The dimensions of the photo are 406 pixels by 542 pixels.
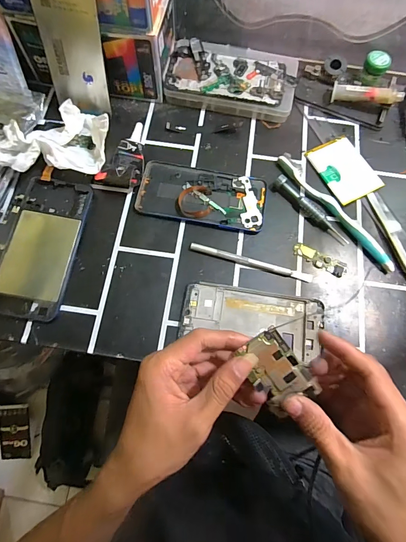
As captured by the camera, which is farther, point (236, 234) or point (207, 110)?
point (207, 110)

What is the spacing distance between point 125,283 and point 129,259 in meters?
0.03

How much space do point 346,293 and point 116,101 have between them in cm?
38.5

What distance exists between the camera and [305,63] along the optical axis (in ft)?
1.45

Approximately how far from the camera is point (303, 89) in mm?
441

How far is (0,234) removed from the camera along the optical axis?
36.9cm

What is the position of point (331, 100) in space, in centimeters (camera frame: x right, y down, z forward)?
(17.3, -22.9, 42.4)

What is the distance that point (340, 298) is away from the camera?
1.202ft

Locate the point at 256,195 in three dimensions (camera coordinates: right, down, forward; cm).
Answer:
(6.6, -9.3, 39.6)

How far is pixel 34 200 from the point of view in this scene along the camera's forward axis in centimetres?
38.1

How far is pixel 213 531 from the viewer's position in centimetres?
39.6

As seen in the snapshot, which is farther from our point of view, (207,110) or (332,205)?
(207,110)

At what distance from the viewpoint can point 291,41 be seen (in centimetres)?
44.2

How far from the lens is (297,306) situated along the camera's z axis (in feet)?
1.18

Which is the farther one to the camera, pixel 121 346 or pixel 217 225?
pixel 217 225

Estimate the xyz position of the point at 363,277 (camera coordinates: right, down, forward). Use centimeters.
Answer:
(18.3, 0.6, 37.3)

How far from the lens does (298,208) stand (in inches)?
15.58

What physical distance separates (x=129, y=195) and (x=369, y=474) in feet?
1.14

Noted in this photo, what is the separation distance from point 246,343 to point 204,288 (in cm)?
11.5

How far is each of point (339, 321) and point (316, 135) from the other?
245 millimetres

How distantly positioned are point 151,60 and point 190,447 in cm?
40.6
